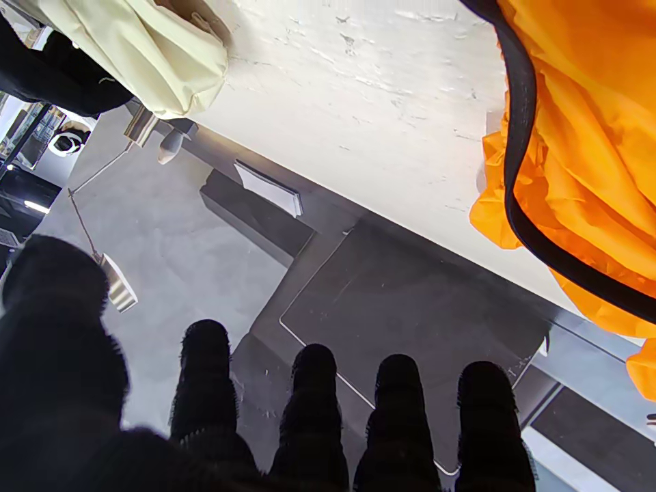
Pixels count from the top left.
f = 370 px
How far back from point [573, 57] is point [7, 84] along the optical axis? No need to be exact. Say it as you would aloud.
Five inches.

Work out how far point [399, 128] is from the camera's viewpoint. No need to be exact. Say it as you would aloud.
Eleven inches.

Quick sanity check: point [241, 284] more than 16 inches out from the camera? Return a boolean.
True

